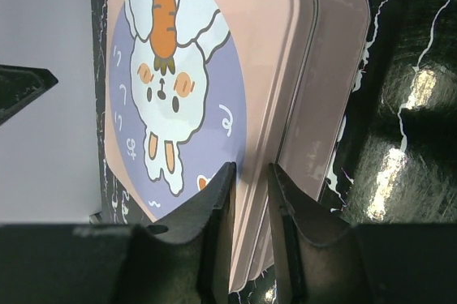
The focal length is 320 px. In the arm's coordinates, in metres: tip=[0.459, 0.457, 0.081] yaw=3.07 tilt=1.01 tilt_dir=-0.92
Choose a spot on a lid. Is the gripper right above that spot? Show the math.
Lid: pixel (211, 28)
Spot straight below the gripper: (251, 170)
Offset right in the picture ≈ -0.024 m
Offset up in the picture ≈ 0.065 m
Picture right, in the arm's axes = (cos(yaw), sin(yaw)) = (cos(3.07), sin(3.07)) = (-0.997, 0.072)
Picture up, in the arm's axes = (-sin(yaw), cos(yaw)) = (-0.072, -0.997)
Move = offset right · picture right + offset up · picture up = -0.024 · (-0.997, 0.072) + 0.065 · (-0.072, -0.997) = (0.019, -0.067) m
Goal = tip + move = (0.459, 0.457) + (0.019, -0.067) = (0.478, 0.390) m
Length of the move = √(0.019² + (-0.067)²) = 0.070 m
Lined up (within 0.02 m)? 0.070 ≥ 0.02, so no
